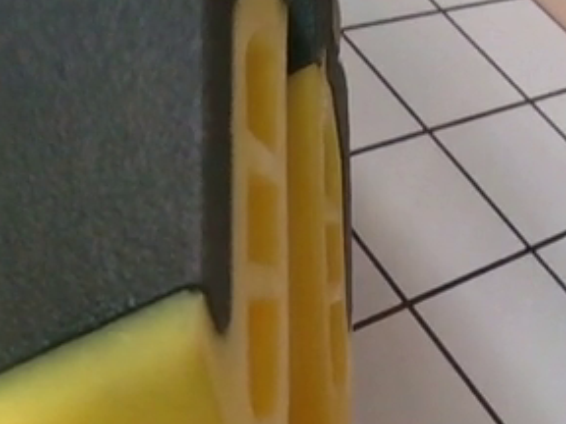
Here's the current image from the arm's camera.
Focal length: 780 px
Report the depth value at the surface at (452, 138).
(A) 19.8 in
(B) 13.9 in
A
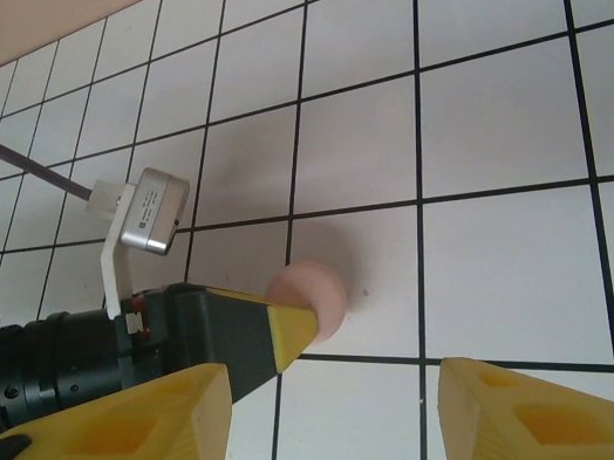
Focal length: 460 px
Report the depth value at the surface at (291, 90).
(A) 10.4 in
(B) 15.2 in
B
